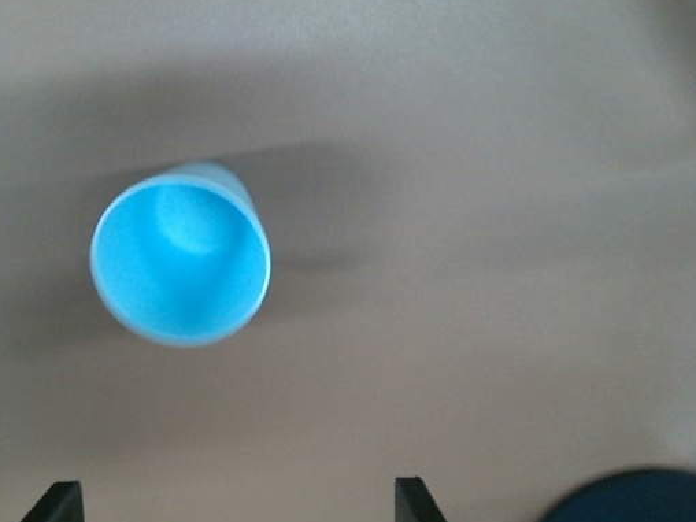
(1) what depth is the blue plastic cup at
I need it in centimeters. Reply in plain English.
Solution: The camera is 30.4 cm from the blue plastic cup.
